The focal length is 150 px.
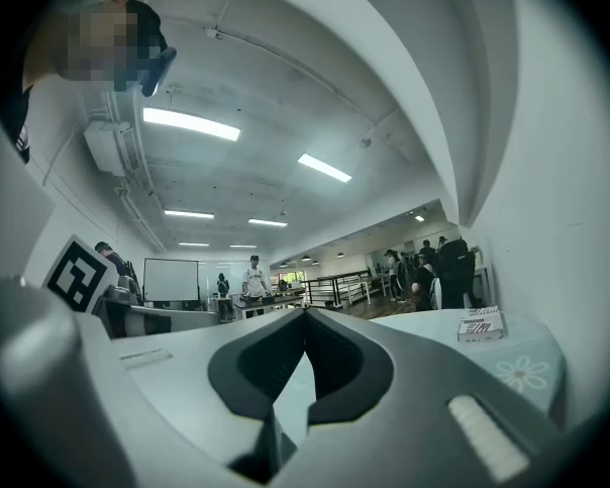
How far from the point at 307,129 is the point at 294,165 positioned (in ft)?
2.996

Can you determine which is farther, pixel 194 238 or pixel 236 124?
pixel 194 238

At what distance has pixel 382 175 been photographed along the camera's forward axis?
324.0 cm

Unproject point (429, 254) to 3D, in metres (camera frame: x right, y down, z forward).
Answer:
(1.436, 0.130, 1.463)

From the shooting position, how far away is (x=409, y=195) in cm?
285.0

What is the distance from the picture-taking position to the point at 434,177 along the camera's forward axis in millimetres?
2359

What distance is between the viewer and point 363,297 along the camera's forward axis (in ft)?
16.528

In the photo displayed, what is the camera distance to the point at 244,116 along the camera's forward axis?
1754mm

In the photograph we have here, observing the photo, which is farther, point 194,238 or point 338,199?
point 194,238

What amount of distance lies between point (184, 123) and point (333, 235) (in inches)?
171.60

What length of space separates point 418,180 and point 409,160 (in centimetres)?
47.5

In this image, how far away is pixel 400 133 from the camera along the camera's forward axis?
1950mm

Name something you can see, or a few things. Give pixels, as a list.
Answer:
- box (482, 324)

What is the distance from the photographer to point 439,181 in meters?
2.290

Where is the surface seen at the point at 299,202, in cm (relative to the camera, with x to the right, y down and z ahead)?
(-17.5, -127.9, 459.6)

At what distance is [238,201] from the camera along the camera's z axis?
4.264m

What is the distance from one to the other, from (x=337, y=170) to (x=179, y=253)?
22.149 feet

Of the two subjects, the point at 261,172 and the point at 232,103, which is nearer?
the point at 232,103
